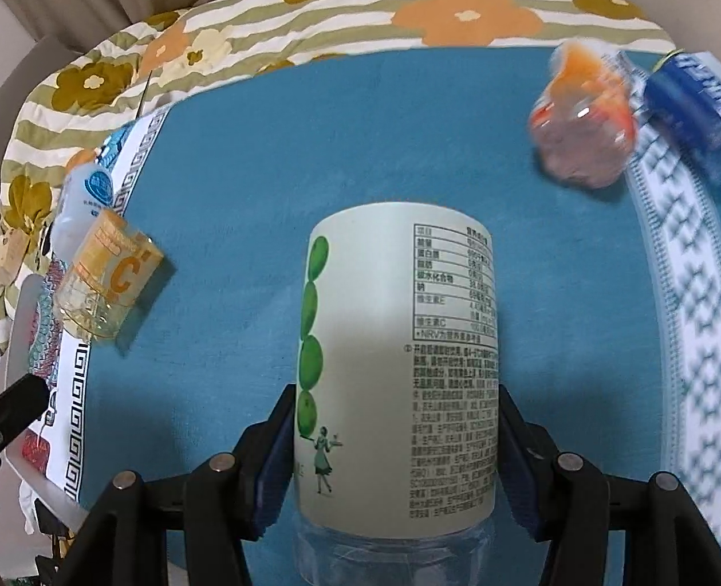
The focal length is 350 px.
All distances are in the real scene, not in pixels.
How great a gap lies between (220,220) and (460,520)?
220 mm

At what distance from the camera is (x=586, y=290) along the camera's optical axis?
5.95 inches

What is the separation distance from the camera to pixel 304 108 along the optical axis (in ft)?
0.791

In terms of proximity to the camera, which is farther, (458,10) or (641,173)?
(458,10)

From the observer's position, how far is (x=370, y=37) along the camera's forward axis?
21.32 inches

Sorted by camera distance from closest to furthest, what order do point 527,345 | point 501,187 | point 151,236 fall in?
point 527,345, point 501,187, point 151,236

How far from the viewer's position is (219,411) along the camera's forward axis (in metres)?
0.179

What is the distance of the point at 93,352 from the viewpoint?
0.224m

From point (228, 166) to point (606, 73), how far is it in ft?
0.837

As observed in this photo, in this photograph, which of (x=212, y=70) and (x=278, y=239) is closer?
(x=278, y=239)

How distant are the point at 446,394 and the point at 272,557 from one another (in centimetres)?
15.1

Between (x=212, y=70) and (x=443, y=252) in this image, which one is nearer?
(x=443, y=252)

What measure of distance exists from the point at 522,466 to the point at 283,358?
0.443 feet

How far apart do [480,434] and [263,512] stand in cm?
5.5

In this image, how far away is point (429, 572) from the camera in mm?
63

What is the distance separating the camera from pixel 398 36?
0.526m

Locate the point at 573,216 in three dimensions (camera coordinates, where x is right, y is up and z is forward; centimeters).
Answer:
(11.6, 4.3, 16.4)

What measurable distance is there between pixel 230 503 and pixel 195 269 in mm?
182

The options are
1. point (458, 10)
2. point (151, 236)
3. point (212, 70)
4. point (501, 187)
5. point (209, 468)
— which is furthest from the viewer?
point (212, 70)

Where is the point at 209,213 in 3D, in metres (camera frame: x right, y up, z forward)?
(-0.107, 0.056, 0.229)

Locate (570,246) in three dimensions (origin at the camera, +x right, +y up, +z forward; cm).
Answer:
(10.9, 2.6, 16.0)

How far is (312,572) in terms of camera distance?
7.0 centimetres

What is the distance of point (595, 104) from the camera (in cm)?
12.0
